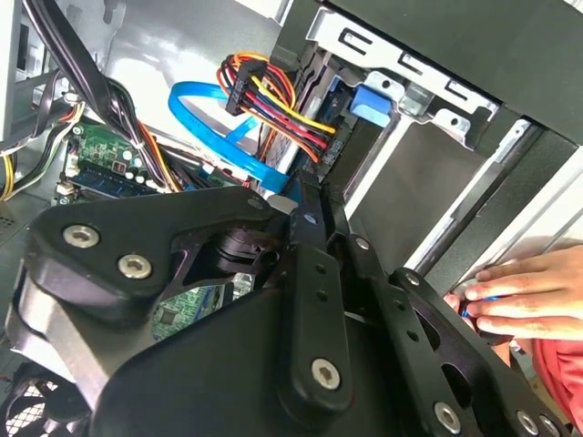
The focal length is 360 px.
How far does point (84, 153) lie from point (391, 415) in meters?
0.320

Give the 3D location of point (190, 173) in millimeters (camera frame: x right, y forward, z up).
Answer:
(-73, 266, 32)

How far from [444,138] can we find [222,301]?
0.222 metres

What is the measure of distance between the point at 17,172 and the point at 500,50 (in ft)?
1.206

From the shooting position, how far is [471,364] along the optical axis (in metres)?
0.094

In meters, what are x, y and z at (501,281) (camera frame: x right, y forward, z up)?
(0.222, 0.376, -0.068)

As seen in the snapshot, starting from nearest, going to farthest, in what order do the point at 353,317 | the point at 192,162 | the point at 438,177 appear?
1. the point at 353,317
2. the point at 438,177
3. the point at 192,162

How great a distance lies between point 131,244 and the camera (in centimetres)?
7.3

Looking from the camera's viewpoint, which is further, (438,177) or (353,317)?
(438,177)

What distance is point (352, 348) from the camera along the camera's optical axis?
0.081 meters

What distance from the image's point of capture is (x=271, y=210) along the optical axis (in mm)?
115

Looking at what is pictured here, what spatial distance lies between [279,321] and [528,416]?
0.059 m

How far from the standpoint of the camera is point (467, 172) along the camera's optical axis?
0.185m

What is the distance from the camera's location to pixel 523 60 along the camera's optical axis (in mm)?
131

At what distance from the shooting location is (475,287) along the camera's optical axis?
0.395m

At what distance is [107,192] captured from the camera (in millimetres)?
297

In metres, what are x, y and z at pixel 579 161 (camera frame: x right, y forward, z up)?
(0.280, 0.344, 0.053)

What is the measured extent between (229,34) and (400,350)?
0.900ft

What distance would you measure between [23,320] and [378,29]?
0.132 meters

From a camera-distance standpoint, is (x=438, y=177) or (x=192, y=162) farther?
(x=192, y=162)

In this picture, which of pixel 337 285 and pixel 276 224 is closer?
pixel 337 285

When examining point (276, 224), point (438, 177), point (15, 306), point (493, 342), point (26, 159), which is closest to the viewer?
point (15, 306)

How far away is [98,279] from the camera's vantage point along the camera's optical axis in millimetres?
63
